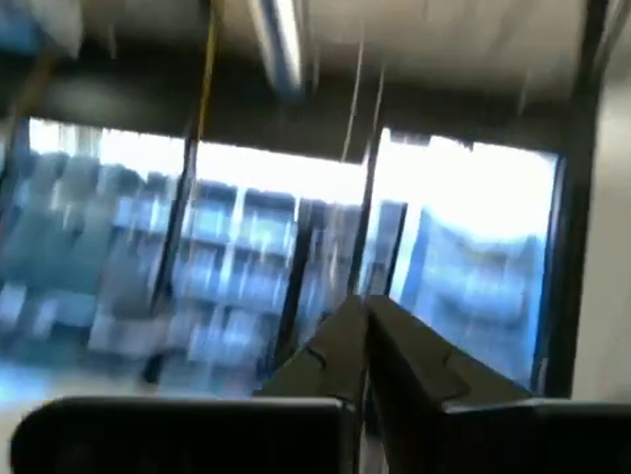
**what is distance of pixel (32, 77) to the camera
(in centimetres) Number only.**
289.0

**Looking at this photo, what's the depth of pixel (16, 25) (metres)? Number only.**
2.892

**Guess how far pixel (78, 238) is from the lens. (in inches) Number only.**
103.9

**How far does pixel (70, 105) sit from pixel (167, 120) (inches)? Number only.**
26.3

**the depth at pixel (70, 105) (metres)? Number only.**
2.834

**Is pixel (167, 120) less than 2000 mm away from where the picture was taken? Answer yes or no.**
no

